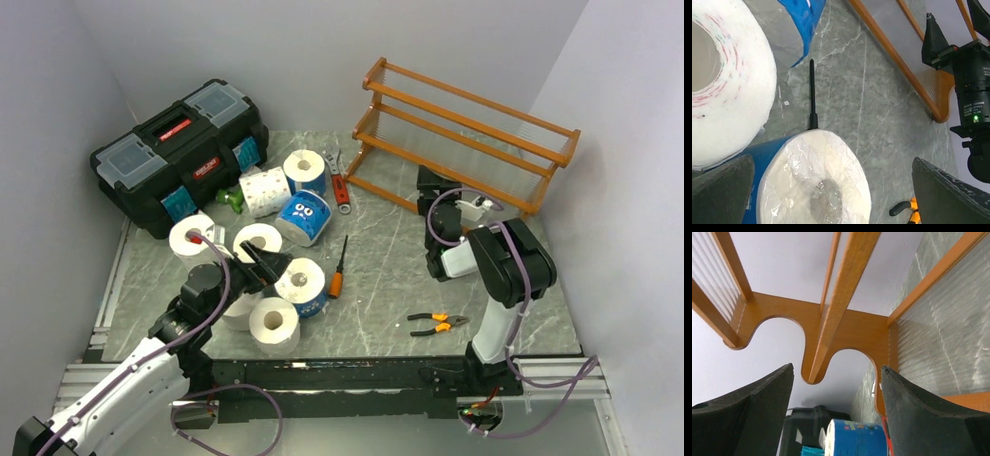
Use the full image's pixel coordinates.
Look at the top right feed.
Relative to the end effector, the blue-wrapped roll located at (803, 212) falls on the left.
The blue-wrapped roll located at (803, 212) appears at a camera distance of 181 mm.
